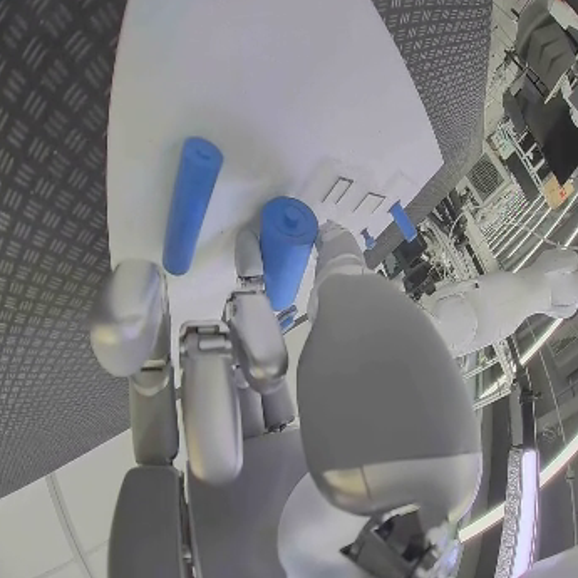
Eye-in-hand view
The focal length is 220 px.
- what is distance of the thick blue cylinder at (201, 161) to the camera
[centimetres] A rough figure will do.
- Around 6 centimetres.
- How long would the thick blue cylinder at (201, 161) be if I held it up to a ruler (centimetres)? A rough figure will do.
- Around 5 centimetres.
